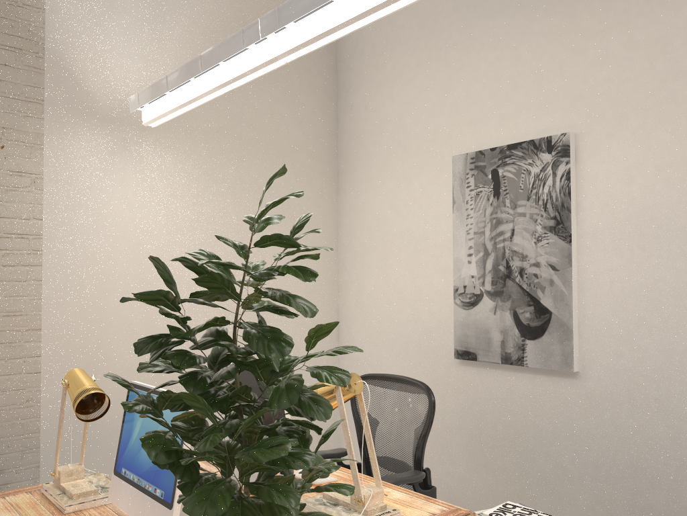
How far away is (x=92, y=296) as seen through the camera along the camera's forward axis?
3.17 meters

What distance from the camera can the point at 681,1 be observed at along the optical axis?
8.59 ft

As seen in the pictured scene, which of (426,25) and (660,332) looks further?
(426,25)

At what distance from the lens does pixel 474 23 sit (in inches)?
136

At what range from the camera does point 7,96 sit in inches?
115

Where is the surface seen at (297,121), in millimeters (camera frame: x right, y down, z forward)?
(-317, -1005, 4105)

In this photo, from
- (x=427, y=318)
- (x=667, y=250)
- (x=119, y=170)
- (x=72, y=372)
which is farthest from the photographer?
(x=427, y=318)

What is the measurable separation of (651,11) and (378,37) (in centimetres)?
181

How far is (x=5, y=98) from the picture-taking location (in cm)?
291

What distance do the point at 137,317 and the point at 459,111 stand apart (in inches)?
86.6

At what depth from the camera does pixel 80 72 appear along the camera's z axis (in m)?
3.15

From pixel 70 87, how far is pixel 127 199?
25.0 inches

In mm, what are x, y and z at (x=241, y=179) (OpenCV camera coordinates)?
(-648, -562, 3795)

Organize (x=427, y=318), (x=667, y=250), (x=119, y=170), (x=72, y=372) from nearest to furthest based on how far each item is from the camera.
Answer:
(x=72, y=372) < (x=667, y=250) < (x=119, y=170) < (x=427, y=318)

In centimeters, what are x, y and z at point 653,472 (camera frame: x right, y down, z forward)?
(139, 92, 267)

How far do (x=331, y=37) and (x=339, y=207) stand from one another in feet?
7.71

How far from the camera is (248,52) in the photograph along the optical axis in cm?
229

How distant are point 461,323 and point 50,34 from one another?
8.80 ft

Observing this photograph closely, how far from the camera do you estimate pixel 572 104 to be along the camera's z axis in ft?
9.81

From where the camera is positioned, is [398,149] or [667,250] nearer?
[667,250]

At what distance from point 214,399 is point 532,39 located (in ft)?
9.19

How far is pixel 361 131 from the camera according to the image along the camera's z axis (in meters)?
4.15

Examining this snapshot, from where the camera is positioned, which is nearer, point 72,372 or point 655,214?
point 72,372
